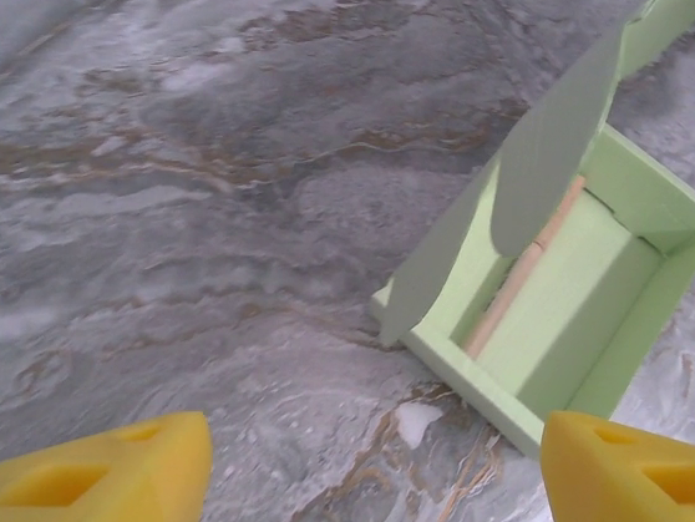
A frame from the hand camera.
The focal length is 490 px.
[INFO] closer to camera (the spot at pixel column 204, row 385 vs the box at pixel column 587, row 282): the spot at pixel column 204, row 385
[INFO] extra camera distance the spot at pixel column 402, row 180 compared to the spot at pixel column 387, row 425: 52 mm
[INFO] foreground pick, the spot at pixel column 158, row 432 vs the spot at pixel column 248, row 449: the spot at pixel column 158, row 432
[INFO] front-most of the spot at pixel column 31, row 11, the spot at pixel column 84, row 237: the spot at pixel column 84, row 237
